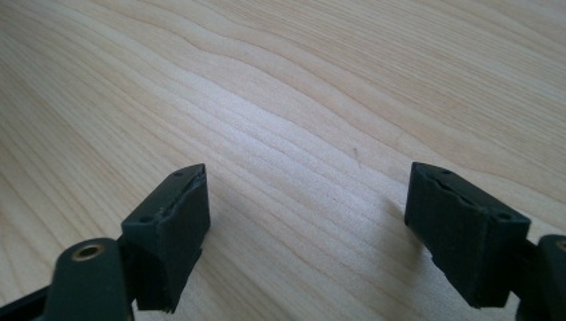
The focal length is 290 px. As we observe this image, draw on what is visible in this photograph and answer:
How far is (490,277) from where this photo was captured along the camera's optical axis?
0.061 metres

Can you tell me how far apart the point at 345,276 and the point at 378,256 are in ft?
0.045

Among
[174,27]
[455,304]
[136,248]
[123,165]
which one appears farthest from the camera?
[174,27]

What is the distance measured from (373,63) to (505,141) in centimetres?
6.7

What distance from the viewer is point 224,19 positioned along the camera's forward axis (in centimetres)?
16.3

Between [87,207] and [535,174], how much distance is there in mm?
173

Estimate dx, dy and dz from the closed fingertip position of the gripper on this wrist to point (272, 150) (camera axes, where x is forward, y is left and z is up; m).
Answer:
(0.007, 0.013, 0.011)

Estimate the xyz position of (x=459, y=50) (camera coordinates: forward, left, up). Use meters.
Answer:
(0.150, -0.092, 0.057)

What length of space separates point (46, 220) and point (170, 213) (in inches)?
2.92

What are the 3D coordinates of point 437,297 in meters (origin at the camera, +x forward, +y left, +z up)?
(0.092, -0.049, -0.044)

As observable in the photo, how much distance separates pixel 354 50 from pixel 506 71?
0.245 ft

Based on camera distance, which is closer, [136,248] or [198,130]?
[136,248]

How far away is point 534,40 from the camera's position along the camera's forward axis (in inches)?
6.04

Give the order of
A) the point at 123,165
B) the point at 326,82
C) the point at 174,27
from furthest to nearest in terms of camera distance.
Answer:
the point at 174,27
the point at 326,82
the point at 123,165

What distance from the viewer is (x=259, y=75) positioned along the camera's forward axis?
0.463 feet

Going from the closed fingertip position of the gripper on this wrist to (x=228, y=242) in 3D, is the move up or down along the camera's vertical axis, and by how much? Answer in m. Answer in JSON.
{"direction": "down", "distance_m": 0.022}

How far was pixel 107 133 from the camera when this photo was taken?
0.124m

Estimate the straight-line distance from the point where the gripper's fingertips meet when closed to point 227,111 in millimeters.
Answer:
47

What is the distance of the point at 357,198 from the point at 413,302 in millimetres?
38

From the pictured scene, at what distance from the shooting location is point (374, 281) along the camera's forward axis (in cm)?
9.4

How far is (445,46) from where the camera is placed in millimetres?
151

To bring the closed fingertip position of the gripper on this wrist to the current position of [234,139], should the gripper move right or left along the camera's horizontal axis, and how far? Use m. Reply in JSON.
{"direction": "left", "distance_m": 0.029}

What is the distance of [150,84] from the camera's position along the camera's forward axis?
0.138 metres

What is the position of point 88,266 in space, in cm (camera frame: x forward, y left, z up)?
(5.3, 3.6, -2.0)

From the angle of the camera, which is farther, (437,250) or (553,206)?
(553,206)

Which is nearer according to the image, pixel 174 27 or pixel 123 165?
pixel 123 165

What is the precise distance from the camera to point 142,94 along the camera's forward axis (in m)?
0.135
